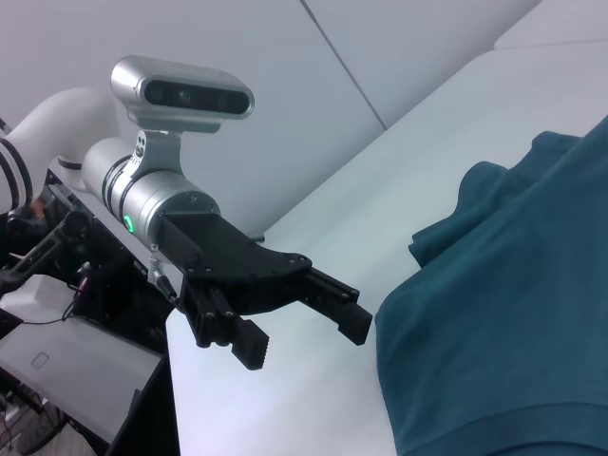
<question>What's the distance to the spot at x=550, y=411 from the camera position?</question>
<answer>It's roughly 31.4 cm from the lens.</answer>
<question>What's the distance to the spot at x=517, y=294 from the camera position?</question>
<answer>It's roughly 39.1 cm from the lens.</answer>
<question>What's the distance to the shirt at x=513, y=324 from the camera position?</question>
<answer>It's roughly 37.5 cm from the lens.</answer>
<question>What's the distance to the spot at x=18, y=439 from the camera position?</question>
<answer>It's roughly 277.4 cm from the lens.</answer>
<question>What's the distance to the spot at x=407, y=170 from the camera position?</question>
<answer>It's roughly 67.7 cm from the lens.</answer>
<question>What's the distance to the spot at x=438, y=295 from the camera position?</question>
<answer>It's roughly 43.4 cm from the lens.</answer>
